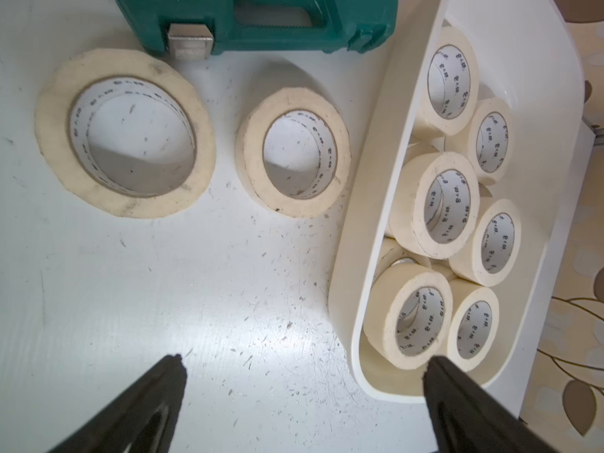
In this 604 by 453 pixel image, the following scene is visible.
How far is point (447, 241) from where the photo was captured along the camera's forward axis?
0.299 meters

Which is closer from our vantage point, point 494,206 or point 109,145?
point 109,145

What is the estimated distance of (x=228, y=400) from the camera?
28.7 centimetres

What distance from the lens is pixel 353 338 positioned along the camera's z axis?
0.233 meters

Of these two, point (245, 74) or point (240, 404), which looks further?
point (240, 404)

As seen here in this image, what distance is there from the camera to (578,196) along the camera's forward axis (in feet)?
1.976

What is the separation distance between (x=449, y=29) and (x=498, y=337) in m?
0.413

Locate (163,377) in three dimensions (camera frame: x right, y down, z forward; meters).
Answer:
(-0.045, 0.046, 0.083)

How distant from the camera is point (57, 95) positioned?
166mm

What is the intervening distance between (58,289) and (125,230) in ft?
0.215

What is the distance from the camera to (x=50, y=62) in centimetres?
18.8

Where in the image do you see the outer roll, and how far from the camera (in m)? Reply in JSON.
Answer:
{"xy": [124, 204], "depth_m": 0.190}

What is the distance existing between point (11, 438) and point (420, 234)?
1.322 ft

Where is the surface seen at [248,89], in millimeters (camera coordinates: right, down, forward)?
(-52, -126, 249)

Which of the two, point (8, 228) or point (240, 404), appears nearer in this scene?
point (8, 228)

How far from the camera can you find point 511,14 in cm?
32.0

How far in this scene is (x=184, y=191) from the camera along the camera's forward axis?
0.206 m

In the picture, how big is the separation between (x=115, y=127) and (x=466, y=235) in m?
0.378
